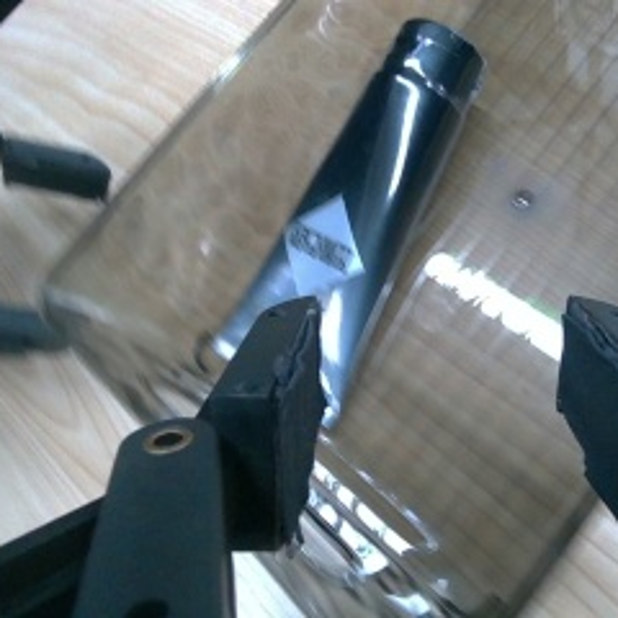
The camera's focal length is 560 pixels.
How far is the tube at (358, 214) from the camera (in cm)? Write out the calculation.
True size ≈ 4.2 cm
Opposite edges: (306, 192), (408, 235)
Apparent size = sqrt((408 - 306)^2 + (235 - 192)^2) = 111 px
Depth = focal length * true size / apparent size = 560 * 4.2 / 111 = 21.2 cm
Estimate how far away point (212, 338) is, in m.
0.234
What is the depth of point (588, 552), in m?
0.171
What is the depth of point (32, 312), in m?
0.201
